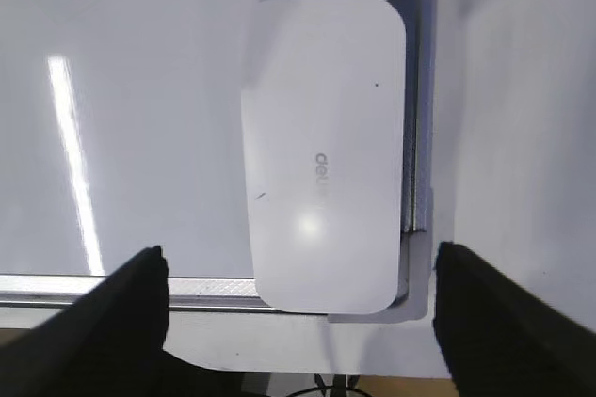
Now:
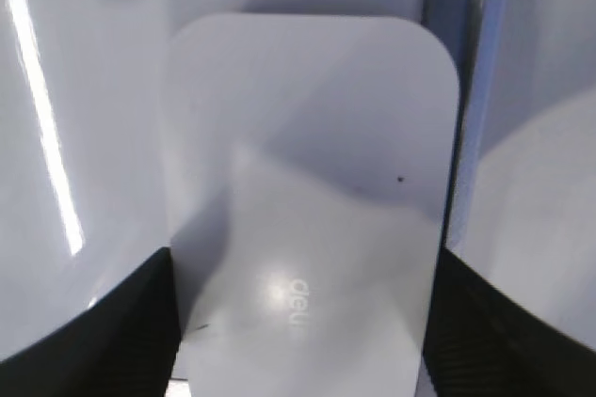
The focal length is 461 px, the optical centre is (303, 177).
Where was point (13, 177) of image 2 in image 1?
[133, 124]
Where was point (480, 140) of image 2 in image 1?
[439, 86]
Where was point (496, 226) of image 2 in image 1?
[457, 149]
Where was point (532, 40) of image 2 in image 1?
[464, 18]
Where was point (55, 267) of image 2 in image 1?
[153, 192]
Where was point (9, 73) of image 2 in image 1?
[139, 53]
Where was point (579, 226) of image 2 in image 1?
[514, 146]
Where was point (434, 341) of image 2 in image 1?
on the gripper
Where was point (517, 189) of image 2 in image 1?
[468, 121]
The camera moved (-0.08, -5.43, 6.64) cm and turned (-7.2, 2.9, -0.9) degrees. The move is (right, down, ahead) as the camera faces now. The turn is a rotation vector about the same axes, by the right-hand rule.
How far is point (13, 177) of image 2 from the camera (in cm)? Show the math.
Match in image 1: (133, 124)
Lens distortion: small
Without the rotation = (133, 124) rotated by (7.2, -2.9, 0.9) degrees = (103, 59)
Shift in y = 59 − 177 = -118 px
Pixels from centre = 59 − 177 = -118 px
Depth = (focal length × move down − pixels from centre × move ahead) ÷ shift = (461 × (-5.43) − (-118) × 6.64) ÷ (-118) = (-2503.23 − (-783.52)) ÷ (-118) = -1719.71 ÷ (-118) = 14.6 cm
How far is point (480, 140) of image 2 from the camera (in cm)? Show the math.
Match in image 1: (439, 86)
Lens distortion: small
Without the rotation = (439, 86) rotated by (7.2, -2.9, 0.9) degrees = (420, 28)
Shift in y = 28 − 140 = -112 px
Pixels from centre = 28 − 177 = -149 px
Depth = (focal length × move down − pixels from centre × move ahead) ÷ shift = (461 × (-5.43) − (-149) × 6.64) ÷ (-112) = (-2503.23 − (-989.36)) ÷ (-112) = -1513.87 ÷ (-112) = 13.5 cm
